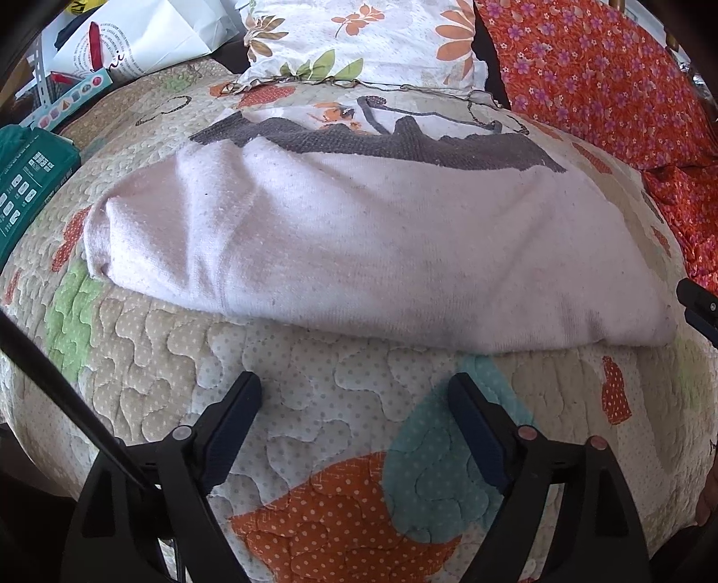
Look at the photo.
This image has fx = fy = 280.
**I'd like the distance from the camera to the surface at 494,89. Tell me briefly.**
The surface at 494,89 lies at roughly 0.360 m from the camera.

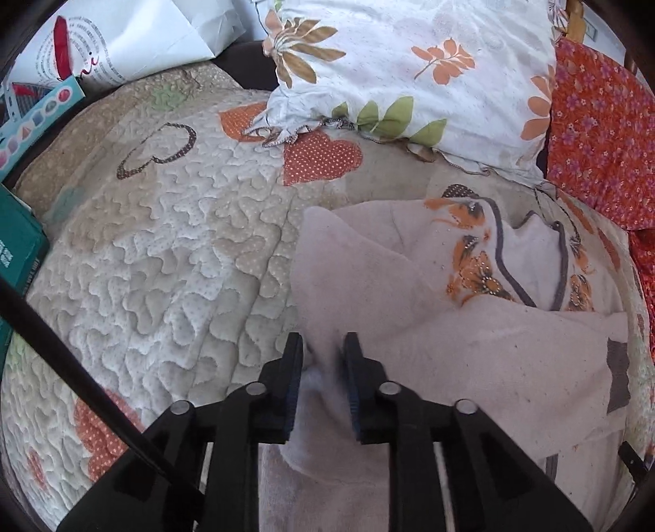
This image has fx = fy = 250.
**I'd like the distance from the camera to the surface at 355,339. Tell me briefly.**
The surface at 355,339 lies at roughly 0.114 m from the camera.

